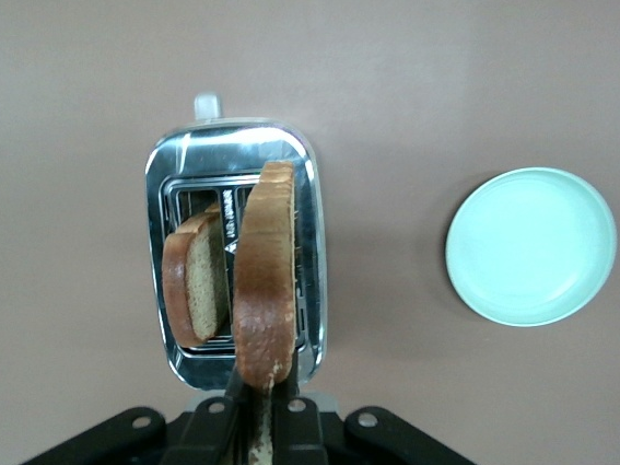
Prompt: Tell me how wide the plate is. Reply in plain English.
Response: About 19.9 centimetres.

